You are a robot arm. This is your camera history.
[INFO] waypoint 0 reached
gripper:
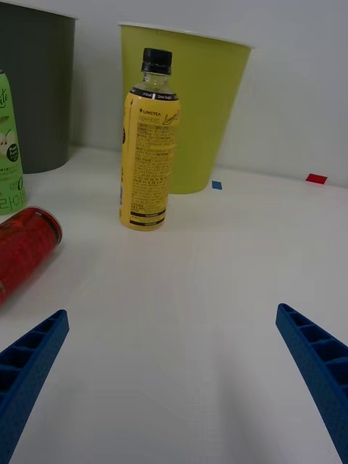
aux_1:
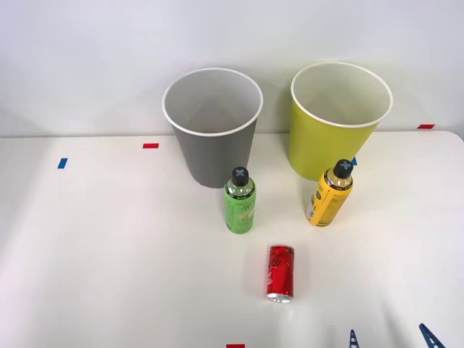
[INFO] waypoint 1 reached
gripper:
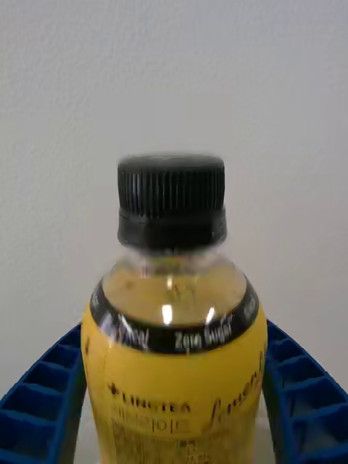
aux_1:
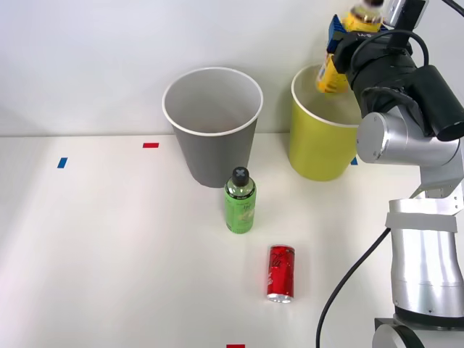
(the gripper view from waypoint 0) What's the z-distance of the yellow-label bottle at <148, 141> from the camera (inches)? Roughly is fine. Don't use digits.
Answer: Twelve inches.
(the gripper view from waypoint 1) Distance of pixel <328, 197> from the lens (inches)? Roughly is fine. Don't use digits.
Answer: Ten inches.
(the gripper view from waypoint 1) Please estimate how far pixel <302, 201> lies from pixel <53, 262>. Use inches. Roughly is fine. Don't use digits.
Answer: Ten inches.
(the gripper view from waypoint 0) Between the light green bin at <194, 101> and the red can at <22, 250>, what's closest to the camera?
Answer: The red can.
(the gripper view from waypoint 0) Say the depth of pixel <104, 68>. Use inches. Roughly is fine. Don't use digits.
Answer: Twenty-one inches.
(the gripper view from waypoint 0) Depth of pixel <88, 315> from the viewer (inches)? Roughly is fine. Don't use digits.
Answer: Ten inches.
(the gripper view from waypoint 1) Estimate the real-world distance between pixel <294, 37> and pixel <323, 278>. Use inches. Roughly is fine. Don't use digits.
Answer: Nine inches.
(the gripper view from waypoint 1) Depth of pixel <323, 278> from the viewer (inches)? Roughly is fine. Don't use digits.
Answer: Eleven inches.
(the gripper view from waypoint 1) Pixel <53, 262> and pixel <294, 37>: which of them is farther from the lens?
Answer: Pixel <53, 262>.
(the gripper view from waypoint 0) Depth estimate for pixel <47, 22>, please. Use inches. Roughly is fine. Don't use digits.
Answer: Fourteen inches.
